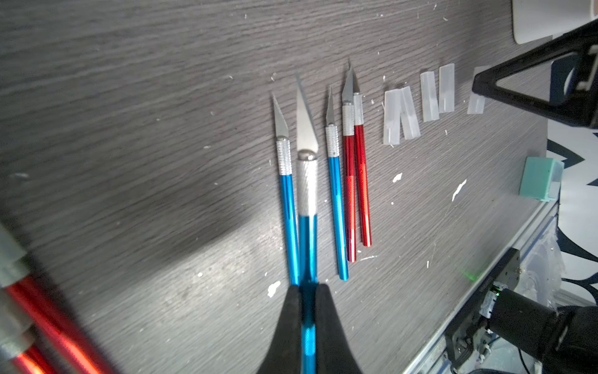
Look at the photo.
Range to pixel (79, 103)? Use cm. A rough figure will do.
9 cm

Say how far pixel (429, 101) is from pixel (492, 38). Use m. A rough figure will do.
0.14 m

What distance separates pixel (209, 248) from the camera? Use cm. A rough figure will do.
12 cm

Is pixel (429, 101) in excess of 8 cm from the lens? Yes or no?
yes

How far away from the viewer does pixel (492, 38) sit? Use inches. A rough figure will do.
9 in

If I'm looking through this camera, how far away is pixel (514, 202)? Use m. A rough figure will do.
0.34 m

